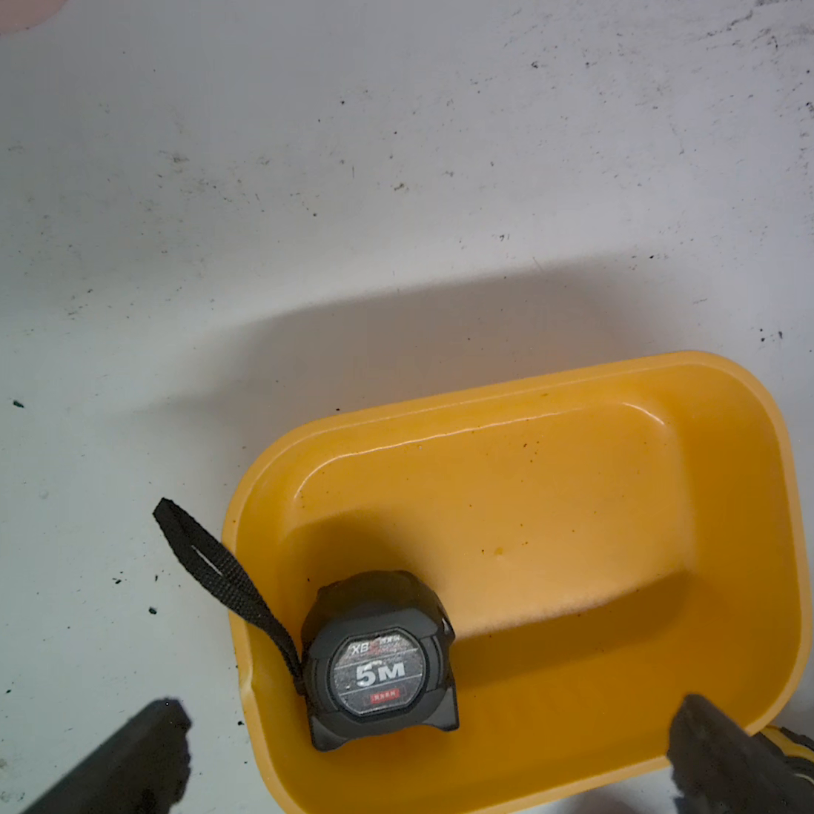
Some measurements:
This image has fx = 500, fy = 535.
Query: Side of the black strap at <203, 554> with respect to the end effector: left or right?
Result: left
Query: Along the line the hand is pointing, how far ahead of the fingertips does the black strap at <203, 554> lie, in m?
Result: 0.086 m
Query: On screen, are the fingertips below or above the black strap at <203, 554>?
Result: below
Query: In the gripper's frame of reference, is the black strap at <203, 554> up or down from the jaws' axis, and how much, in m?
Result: down by 0.032 m
